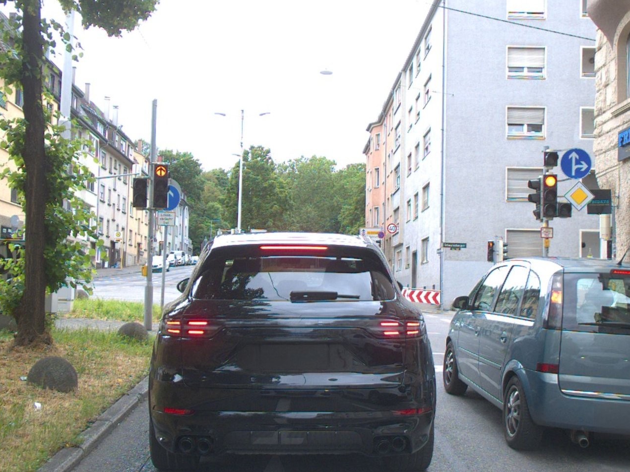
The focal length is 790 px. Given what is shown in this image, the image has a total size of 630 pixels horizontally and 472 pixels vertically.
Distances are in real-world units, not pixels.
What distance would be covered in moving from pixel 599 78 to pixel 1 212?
131ft

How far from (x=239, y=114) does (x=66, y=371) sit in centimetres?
4002

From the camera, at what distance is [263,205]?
6145 cm

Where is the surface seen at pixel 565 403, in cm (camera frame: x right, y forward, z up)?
(194, 618, -124)

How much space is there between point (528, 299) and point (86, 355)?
5.42 m

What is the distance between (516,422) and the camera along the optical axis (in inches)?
264

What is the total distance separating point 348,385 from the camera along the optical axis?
4.83 metres

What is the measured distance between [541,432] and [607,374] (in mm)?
692

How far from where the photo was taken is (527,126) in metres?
40.0

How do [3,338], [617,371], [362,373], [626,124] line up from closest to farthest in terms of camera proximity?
[362,373] < [617,371] < [3,338] < [626,124]

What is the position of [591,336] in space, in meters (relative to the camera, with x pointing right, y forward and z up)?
(2.16, 6.21, -0.74)

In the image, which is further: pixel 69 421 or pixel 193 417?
pixel 69 421

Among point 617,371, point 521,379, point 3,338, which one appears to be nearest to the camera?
point 617,371

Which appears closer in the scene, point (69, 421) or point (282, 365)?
point (282, 365)

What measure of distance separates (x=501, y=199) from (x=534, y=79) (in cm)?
550

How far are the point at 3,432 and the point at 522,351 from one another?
4.18 m

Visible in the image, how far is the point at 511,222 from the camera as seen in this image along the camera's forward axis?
36.4 m

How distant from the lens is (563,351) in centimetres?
627

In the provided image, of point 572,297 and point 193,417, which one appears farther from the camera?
point 572,297

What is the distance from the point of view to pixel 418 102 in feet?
152

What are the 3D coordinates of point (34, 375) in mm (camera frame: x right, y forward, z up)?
(-2994, 8396, -1422)

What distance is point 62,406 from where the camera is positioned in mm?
7018

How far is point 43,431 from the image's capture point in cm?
616
